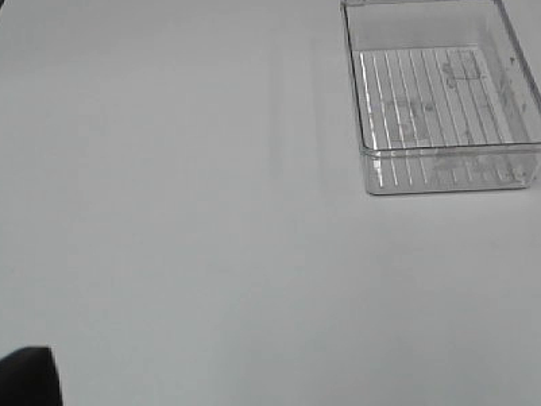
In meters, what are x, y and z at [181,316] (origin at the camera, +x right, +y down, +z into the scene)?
(-0.055, 0.071, 0.419)

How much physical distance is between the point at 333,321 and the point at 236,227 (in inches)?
3.98

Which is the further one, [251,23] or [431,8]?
[251,23]

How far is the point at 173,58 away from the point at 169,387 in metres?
0.314

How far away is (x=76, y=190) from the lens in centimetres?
49.6

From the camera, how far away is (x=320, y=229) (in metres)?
0.459

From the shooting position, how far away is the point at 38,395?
11.3 centimetres

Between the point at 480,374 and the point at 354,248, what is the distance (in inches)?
4.60

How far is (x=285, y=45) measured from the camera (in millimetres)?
603

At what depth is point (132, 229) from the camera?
46.8 centimetres

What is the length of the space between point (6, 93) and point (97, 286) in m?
0.225

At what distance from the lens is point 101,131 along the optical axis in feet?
1.762

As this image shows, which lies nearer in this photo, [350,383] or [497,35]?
[350,383]

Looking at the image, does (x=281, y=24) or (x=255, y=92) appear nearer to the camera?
(x=255, y=92)

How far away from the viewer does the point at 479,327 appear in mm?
400

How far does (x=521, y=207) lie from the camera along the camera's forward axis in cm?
46.3

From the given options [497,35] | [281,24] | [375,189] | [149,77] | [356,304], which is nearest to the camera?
[356,304]

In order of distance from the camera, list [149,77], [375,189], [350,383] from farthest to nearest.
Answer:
[149,77] → [375,189] → [350,383]

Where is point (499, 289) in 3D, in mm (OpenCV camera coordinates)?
(147, 56, 418)

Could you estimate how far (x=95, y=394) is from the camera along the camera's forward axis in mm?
388

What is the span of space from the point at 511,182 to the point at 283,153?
17.1 cm

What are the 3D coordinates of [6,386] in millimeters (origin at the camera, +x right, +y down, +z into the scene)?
(-39, 28, 104)

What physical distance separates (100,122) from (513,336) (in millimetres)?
351
